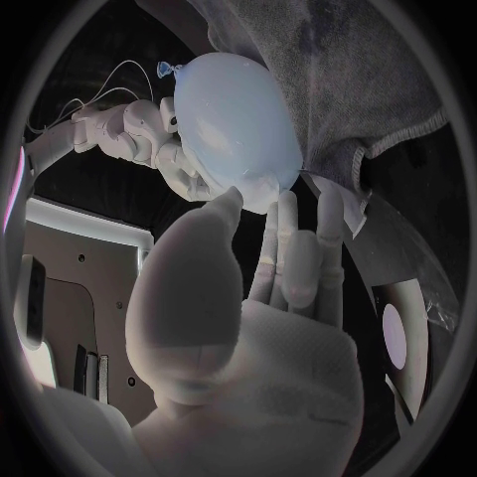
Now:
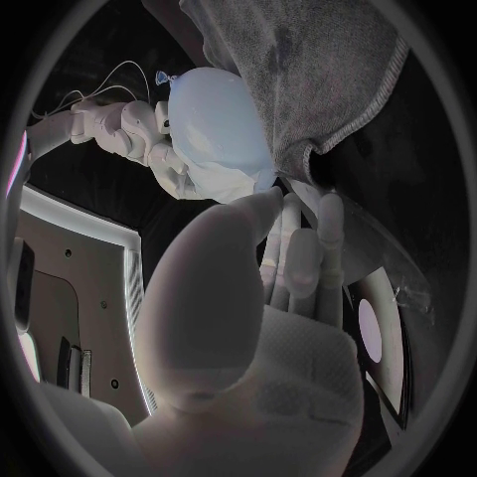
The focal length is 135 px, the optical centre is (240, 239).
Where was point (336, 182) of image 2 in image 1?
[373, 185]
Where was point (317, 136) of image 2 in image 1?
[367, 137]
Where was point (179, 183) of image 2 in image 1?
[191, 184]
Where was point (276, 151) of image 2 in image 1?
[314, 150]
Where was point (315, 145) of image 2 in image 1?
[365, 148]
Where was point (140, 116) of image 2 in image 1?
[144, 116]
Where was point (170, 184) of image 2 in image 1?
[181, 186]
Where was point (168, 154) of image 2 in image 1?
[177, 155]
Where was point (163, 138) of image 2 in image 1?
[171, 137]
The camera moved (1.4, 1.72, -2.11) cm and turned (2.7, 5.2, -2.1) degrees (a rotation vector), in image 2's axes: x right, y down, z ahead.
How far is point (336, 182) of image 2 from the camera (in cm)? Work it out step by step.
Same point in image 1: (373, 185)
Lens distortion: too large to triangulate
Depth ≈ 11.1 cm
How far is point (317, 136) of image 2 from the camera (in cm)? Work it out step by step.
Same point in image 1: (367, 137)
Lens distortion: too large to triangulate
Depth ≈ 7.5 cm
